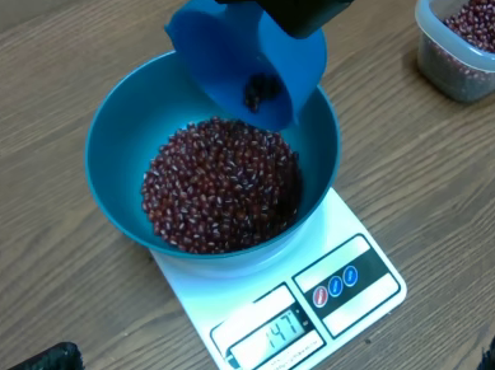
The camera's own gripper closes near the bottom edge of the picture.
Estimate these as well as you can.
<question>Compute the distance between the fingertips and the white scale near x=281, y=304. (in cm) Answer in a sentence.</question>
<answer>It measures 21.7 centimetres.</answer>
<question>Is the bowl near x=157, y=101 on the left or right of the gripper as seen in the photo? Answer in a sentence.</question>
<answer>I'm going with left.</answer>
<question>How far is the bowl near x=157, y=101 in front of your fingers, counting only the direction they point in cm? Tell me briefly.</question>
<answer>25.5 centimetres from the fingertips.</answer>
